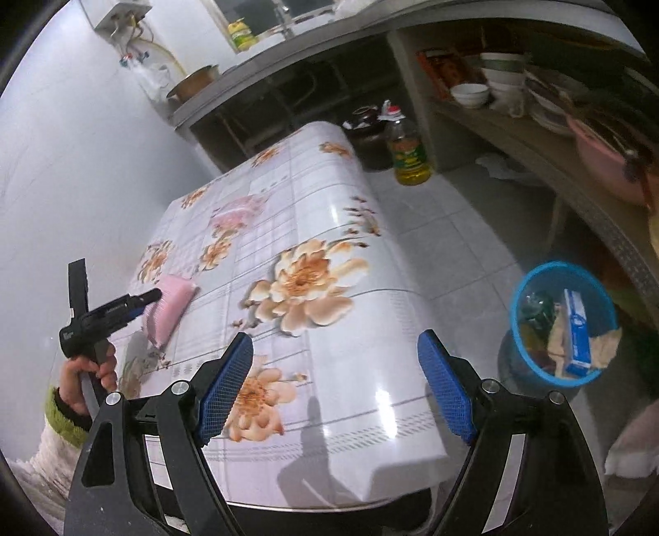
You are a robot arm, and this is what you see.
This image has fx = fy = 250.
The oil bottle located at (407, 153) vs the sponge located at (171, 309), which is nearer the lens?
A) the sponge B) the oil bottle
=> A
The spot at (422, 216) is how far from the camera?
A) 126.4 centimeters B) 178.4 centimeters C) 89.6 centimeters
=> C
In three-dimensional space, how far apart are the blue basket located at (520, 289) and the spot at (163, 116)?
A) 139.5 centimeters B) 839.8 centimeters C) 253.8 centimeters D) 461.7 centimeters
=> A
distance from camera to the blue basket located at (520, 289)?
A) 38.7 centimeters B) 59.4 centimeters
=> A
